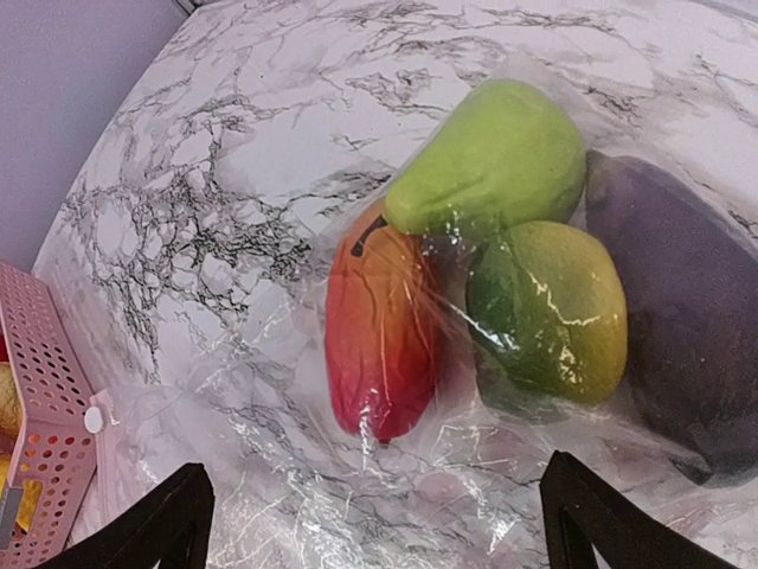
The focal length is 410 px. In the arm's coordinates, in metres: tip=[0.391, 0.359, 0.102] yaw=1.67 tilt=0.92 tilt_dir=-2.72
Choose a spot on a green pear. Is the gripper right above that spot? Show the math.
Green pear: at (503, 162)
Going straight down, the gripper lands at: (451, 463)
Error right in the picture ≈ 0.041 m
Error up in the picture ≈ 0.103 m
Picture right, in the arm's axes = (cos(yaw), sin(yaw)) = (cos(1.67), sin(1.67)) = (-0.099, 0.995)
Picture up, in the arm's axes = (-sin(yaw), cos(yaw)) = (-0.995, -0.099)
Move = error right × picture right + error up × picture up = 0.041 × (-0.099, 0.995) + 0.103 × (-0.995, -0.099) = (-0.107, 0.031) m
Goal = tip + move = (0.391, 0.359) + (-0.107, 0.031) = (0.284, 0.390) m
Distance to move = √((-0.107)² + 0.031²) = 0.111 m
Lined up (within 0.02 m)? 0.111 ≥ 0.02, so no
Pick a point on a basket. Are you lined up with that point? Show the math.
Basket: at (53, 451)
Going straight down, the gripper lands at: (451, 463)
Error right in the picture ≈ -0.269 m
Error up in the picture ≈ -0.019 m (measured in the arm's xy plane; from this camera angle, the point appears above the landing spot)
Picture right, in the arm's axes = (cos(yaw), sin(yaw)) = (cos(1.67), sin(1.67)) = (-0.099, 0.995)
Picture up, in the arm's axes = (-sin(yaw), cos(yaw)) = (-0.995, -0.099)
Move = error right × picture right + error up × picture up = -0.269 × (-0.099, 0.995) + (-0.019) × (-0.995, -0.099) = (0.046, -0.266) m
Goal = tip + move = (0.391, 0.359) + (0.046, -0.266) = (0.437, 0.093) m
Distance to move = √(0.046² + (-0.266)²) = 0.270 m
Lined up (within 0.02 m)? 0.270 ≥ 0.02, so no
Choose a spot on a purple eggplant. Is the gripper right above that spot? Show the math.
Purple eggplant: at (685, 266)
Going straight down, the gripper lands at: (451, 463)
Error right in the picture ≈ 0.095 m
Error up in the picture ≈ 0.054 m
Picture right, in the arm's axes = (cos(yaw), sin(yaw)) = (cos(1.67), sin(1.67)) = (-0.099, 0.995)
Picture up, in the arm's axes = (-sin(yaw), cos(yaw)) = (-0.995, -0.099)
Move = error right × picture right + error up × picture up = 0.095 × (-0.099, 0.995) + 0.054 × (-0.995, -0.099) = (-0.063, 0.089) m
Goal = tip + move = (0.391, 0.359) + (-0.063, 0.089) = (0.328, 0.448) m
Distance to move = √((-0.063)² + 0.089²) = 0.109 m
Lined up (within 0.02 m)? 0.109 ≥ 0.02, so no
